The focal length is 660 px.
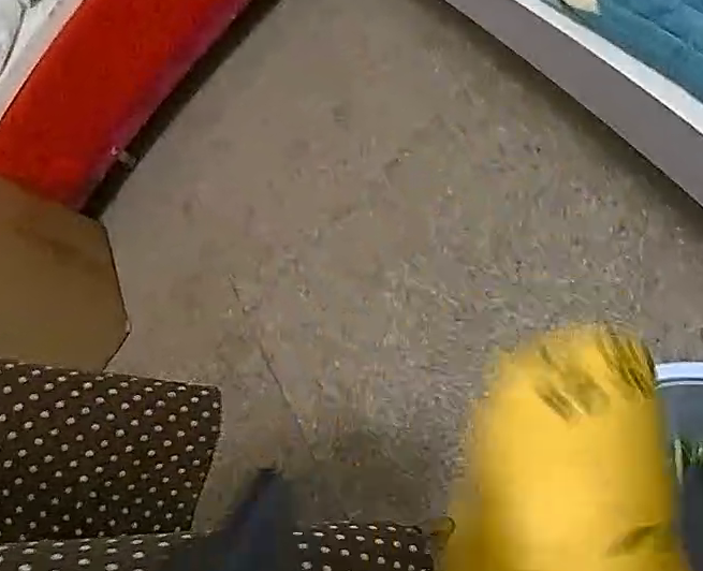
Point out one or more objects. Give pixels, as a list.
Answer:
- yellow wrapper (569, 502)

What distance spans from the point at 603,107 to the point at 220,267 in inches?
32.31

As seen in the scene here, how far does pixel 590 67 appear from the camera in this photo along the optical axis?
37.2cm

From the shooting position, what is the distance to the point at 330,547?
0.321 m

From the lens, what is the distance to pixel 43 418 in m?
0.346

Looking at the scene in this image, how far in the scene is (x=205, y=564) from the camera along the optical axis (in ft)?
0.287

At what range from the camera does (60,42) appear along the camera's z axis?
1164mm

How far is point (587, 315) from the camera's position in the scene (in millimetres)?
705

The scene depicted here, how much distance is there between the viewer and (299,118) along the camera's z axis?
45.12 inches

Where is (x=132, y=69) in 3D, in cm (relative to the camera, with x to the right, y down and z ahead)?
(-46.9, -44.1, 127.7)

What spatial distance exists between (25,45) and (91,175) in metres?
0.333

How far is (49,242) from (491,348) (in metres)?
0.934

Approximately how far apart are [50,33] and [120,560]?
4.048 ft

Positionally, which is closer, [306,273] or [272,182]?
[306,273]

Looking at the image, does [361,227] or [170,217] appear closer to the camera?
[361,227]

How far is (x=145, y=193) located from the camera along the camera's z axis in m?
1.393

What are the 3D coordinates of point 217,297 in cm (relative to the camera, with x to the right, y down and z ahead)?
(-23.0, 2.0, 111.8)
